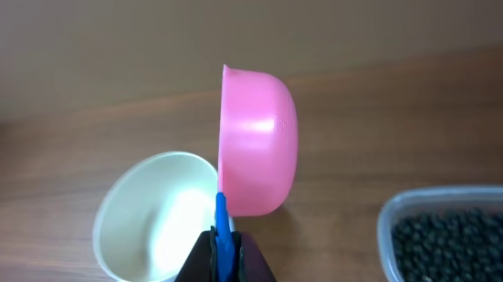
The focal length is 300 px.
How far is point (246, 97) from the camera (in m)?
0.12
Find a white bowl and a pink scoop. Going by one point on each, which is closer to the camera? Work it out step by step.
White bowl: pixel (158, 207), depth ≈ 42.3 cm
Pink scoop: pixel (257, 148), depth ≈ 11.6 cm
Depths: 11.6 < 42.3
Closer: pink scoop
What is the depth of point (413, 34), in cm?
47.2
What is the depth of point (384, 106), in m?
0.47
